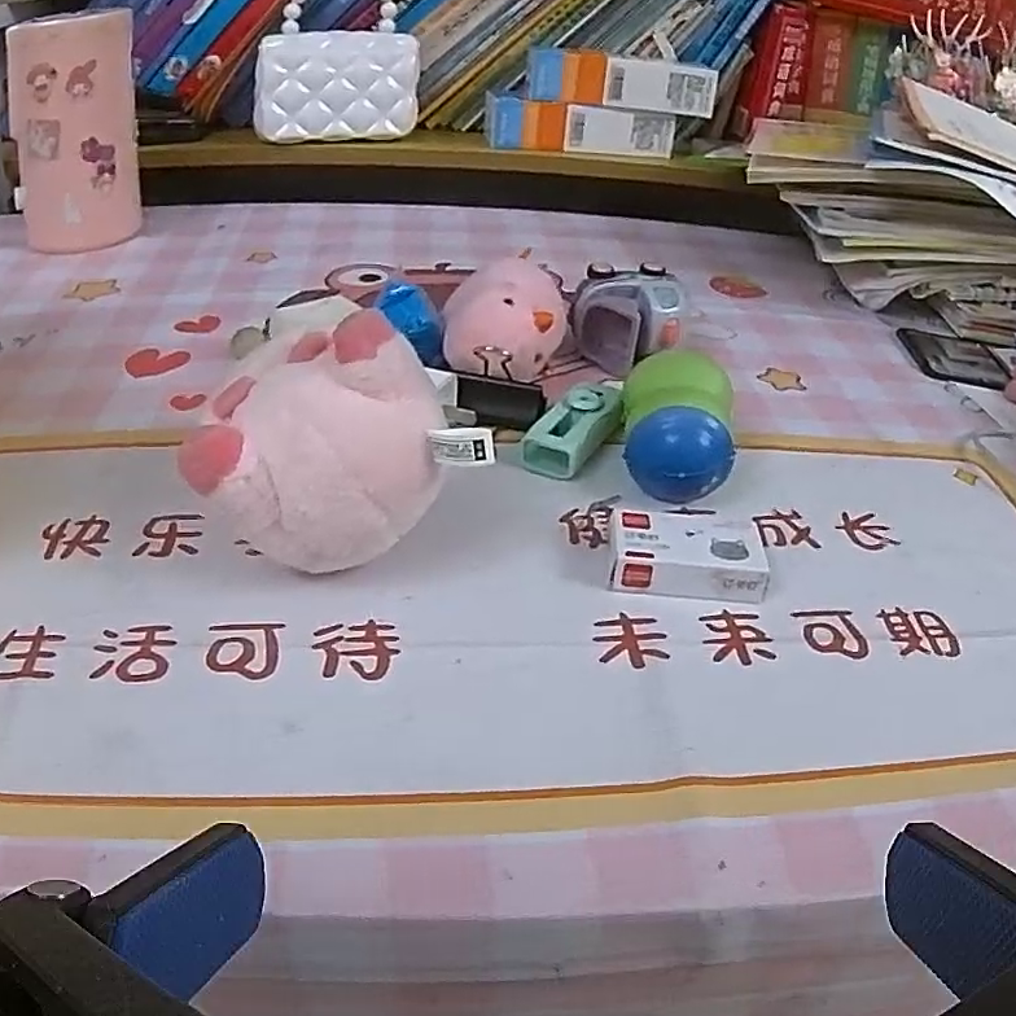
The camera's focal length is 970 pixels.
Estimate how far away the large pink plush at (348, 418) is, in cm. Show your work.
Actual size ≈ 8.0 cm
Opposite edges: (247, 542), (409, 345)
Apparent size = √((409 − 247)² + (542 − 345)²) = 255 px
Distance = focal length × actual size / apparent size = 970 × 8.0 / 255 = 30.4 cm
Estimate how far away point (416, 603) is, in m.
0.32
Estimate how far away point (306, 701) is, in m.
0.28
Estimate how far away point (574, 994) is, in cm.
24.5
